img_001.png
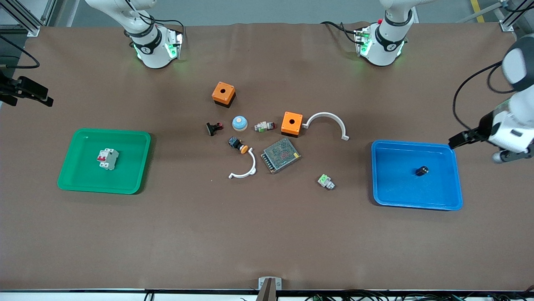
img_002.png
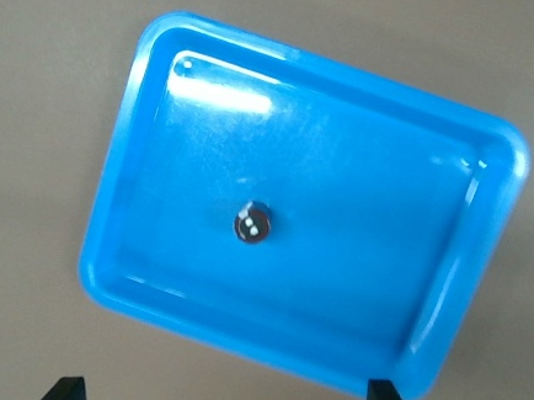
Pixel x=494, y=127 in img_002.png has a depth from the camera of 38.8 centimeters.
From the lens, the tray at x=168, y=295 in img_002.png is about 44.2 centimeters away.
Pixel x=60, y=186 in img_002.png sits 44.1 centimeters from the camera.
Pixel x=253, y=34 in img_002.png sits 39.0 centimeters from the camera.
